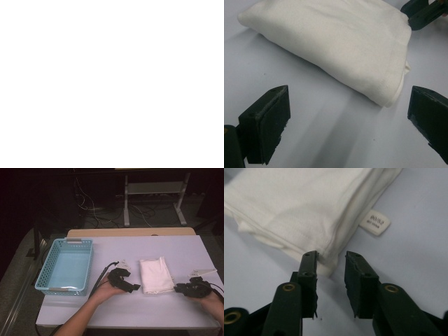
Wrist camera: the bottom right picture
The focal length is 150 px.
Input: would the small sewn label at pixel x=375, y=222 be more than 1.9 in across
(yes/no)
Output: No.
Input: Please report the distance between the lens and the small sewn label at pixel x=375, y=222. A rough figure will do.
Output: Roughly 5 in from the viewpoint.
